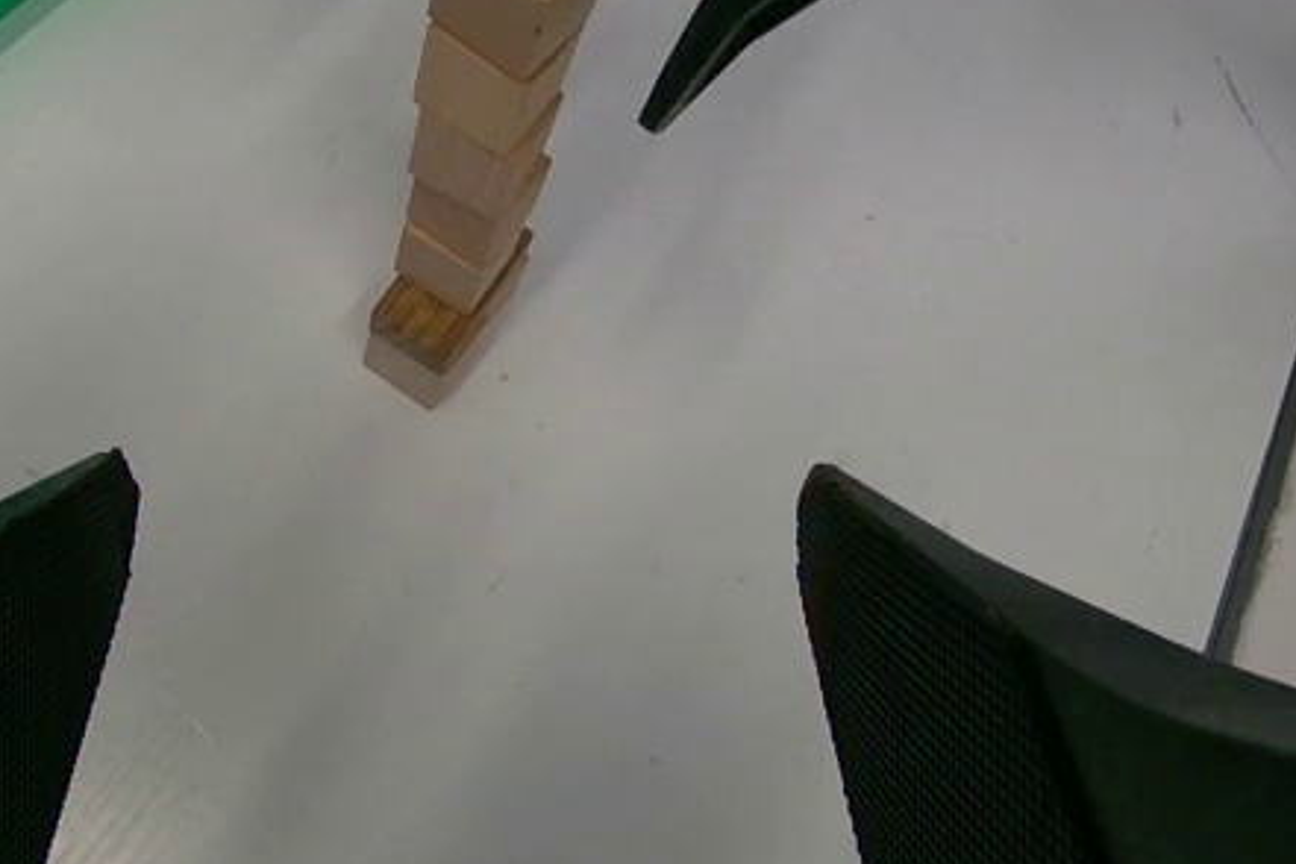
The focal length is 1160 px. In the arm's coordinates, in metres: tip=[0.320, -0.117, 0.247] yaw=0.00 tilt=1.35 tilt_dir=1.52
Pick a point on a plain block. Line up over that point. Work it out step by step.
Plain block: pixel (459, 227)
Going straight down, the gripper lands at: (345, 738)
Gap right in the image ≈ 0.019 m
Gap up in the image ≈ 0.132 m
Image right, in the arm's axes = (cos(yaw), sin(yaw)) = (cos(0.00), sin(0.00)) = (1.000, 0.000)
Image up, in the arm's axes = (-sin(yaw), cos(yaw)) = (0.000, 1.000)
Move = gap right × image right + gap up × image up = 0.019 × (1.000, 0.000) + 0.132 × (0.000, 1.000) = (0.019, 0.132) m
New position = tip + move = (0.320, -0.117) + (0.019, 0.132) = (0.339, 0.015) m
Length of the move = √(0.019² + 0.132²) = 0.133 m
Lined up already (within 0.02 m)? 0.133 ≥ 0.02, so no
